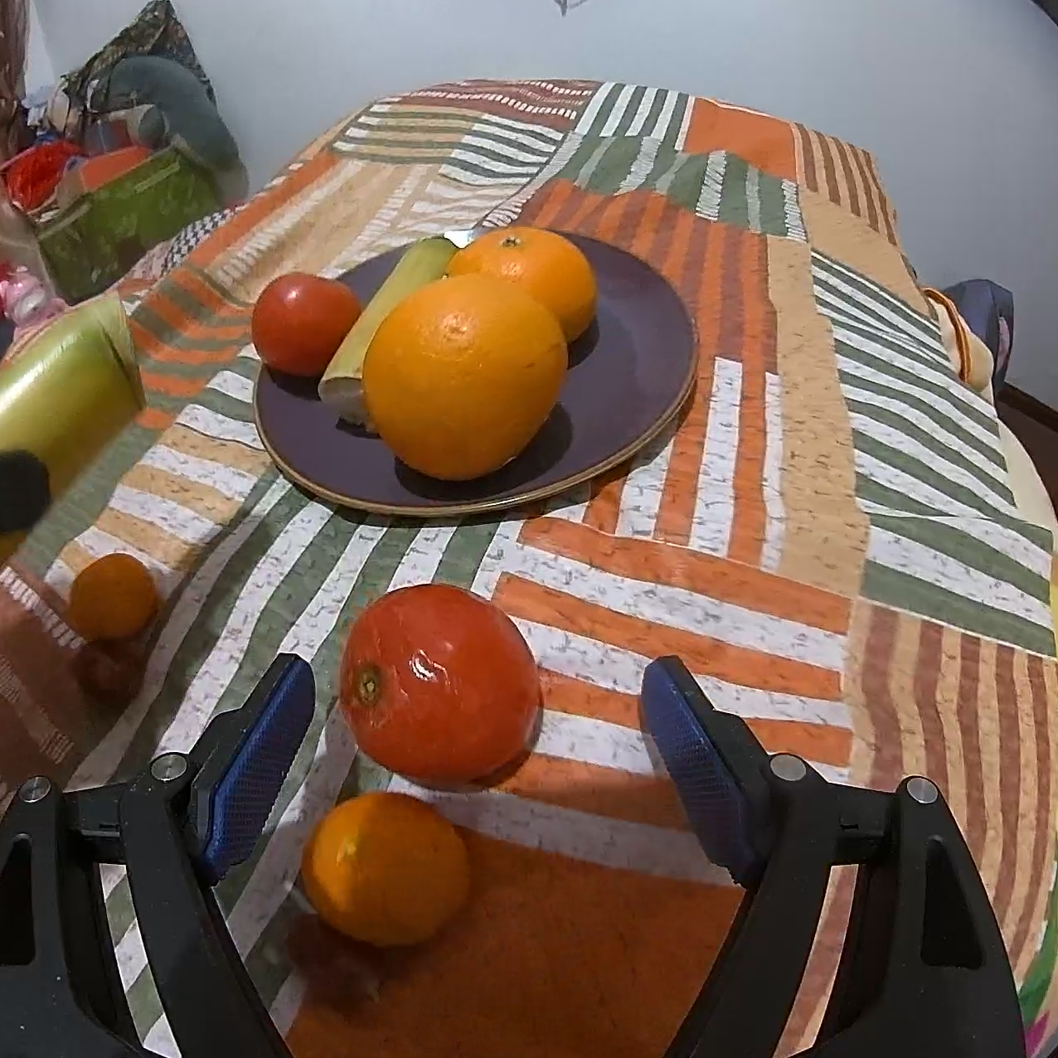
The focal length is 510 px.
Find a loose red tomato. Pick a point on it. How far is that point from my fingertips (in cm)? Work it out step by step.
Where the fingertips would meet: at (480, 676), depth ≈ 12.9 cm
Loose red tomato: at (442, 682), depth ≈ 10.0 cm
Ahead = object depth − fingertip depth = 10.0 − 12.9 = -2.9 cm
Right of the fingertips ≈ -0.8 cm
Down from the fingertips ≈ -0.7 cm
Straight-line distance = √(ahead² + right² + down²) = √((-2.9)² + (-0.8)² + (-0.7)²) = 3.1 cm
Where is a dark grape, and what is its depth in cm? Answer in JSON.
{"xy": [106, 670], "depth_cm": 13.4}
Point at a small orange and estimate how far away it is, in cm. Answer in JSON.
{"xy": [384, 869], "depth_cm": 8.7}
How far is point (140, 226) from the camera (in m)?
0.99
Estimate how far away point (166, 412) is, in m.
0.23
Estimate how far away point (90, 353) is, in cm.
8.9
